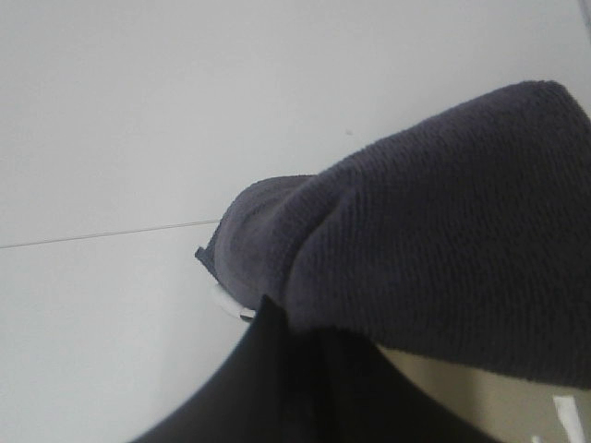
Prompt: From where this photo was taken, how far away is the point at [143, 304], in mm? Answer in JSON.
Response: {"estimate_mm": 514}

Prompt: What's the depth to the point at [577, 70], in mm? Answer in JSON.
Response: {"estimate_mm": 490}

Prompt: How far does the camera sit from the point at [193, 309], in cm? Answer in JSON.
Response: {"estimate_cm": 50.0}

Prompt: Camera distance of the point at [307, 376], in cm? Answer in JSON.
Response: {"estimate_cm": 10.1}

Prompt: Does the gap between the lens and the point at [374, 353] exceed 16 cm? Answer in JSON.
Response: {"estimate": false}

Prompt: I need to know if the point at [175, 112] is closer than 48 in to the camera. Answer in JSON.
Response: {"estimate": true}

